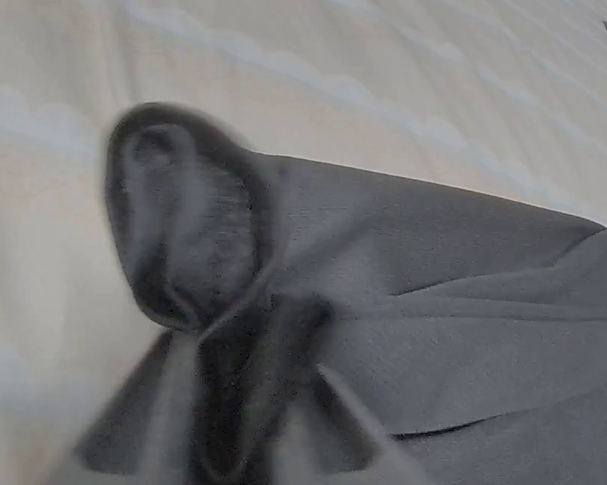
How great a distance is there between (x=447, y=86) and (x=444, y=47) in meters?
0.039

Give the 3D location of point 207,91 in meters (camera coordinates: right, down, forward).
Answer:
(-0.037, -0.059, 0.141)

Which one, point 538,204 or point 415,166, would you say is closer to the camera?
point 415,166

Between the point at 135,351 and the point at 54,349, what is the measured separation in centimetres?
2.2

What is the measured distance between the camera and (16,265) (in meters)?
0.094

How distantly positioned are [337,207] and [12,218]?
0.115 meters

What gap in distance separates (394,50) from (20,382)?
0.229m

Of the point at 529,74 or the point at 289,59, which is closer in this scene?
the point at 289,59

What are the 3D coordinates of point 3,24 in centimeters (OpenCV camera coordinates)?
(-11.8, -8.0, 10.5)

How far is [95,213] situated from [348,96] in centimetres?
12.5

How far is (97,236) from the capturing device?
0.106 metres

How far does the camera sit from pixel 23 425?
84 millimetres

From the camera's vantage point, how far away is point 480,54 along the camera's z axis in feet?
0.828

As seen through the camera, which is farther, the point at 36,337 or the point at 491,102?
the point at 491,102

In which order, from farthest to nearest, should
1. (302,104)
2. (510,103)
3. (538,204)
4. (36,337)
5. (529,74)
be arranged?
(529,74), (510,103), (538,204), (302,104), (36,337)

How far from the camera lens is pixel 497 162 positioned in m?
0.212

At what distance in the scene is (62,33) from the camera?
118 millimetres

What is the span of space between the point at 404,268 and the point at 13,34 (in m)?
0.187

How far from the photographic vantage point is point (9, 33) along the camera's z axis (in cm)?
10.6

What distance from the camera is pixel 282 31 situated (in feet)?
0.560

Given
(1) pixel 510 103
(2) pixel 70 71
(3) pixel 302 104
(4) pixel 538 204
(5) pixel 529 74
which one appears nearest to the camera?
(2) pixel 70 71

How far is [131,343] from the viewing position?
10.2 centimetres

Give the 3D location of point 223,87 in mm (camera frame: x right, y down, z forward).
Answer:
(-32, -62, 145)
